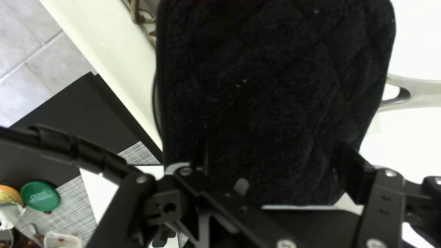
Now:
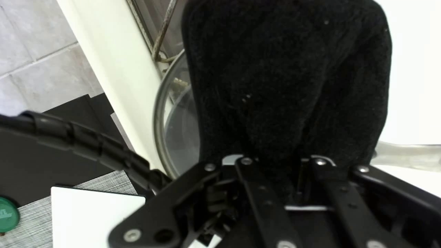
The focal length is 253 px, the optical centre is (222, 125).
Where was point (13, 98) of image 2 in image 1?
[34, 85]
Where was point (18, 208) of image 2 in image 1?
[56, 189]
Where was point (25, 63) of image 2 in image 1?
[35, 49]
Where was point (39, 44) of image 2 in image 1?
[43, 27]
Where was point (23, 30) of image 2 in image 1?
[25, 14]
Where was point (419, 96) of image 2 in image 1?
out of view
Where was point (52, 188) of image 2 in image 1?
[80, 168]
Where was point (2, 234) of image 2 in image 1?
[49, 212]
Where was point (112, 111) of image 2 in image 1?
hidden
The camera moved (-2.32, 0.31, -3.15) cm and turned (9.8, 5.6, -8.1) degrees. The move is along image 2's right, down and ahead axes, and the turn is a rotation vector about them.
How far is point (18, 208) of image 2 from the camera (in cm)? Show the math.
Match in image 1: (56, 189)
Lens distortion: small
Corrected for the turn = (56, 189) rotated by (-9.8, -5.6, 8.1) degrees = (-5, 215)
Parallax in x = -5 - 18 = -23 px
Pixels from centre = -5 - 222 = -227 px
Depth = (focal length * move right - pixels from centre * move ahead) / parallax = (253 * (-2.32) - (-227) * (-3.15)) / (-23) = (-586.96 - 715.05) / (-23) = -1302.01 / (-23) = 56.6 cm
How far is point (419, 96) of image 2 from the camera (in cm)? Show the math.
Match in image 1: out of view, so can't triangulate
Depth ~ 36.6 cm
